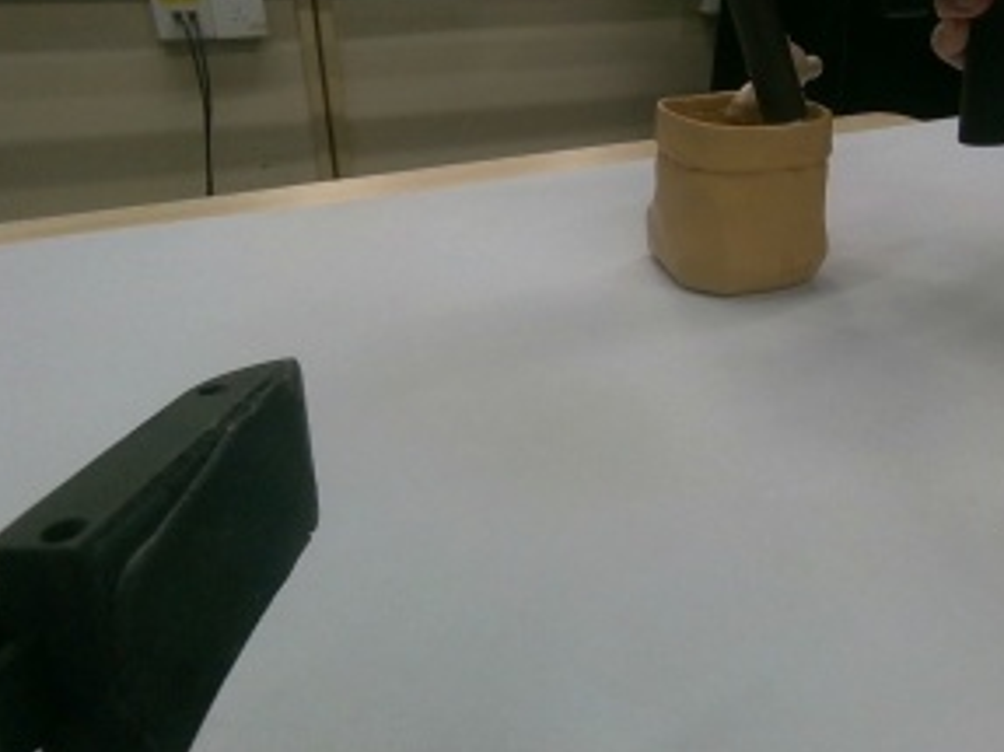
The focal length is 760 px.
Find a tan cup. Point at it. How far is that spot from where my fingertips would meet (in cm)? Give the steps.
Where the fingertips would meet: pixel (653, 390), depth ≈ 11.4 cm
Tan cup: pixel (739, 243), depth ≈ 33.2 cm
Forward = object depth - fingertip depth = 33.2 - 11.4 = 21.8 cm
Right of the fingertips ≈ 5.6 cm
Down from the fingertips ≈ -5.0 cm
Straight-line distance = √(forward² + right² + down²) = √(21.8² + 5.6² + (-5.0)²) = 23.1 cm
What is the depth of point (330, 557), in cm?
20.5
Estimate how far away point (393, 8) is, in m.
1.418
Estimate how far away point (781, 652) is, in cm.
18.5
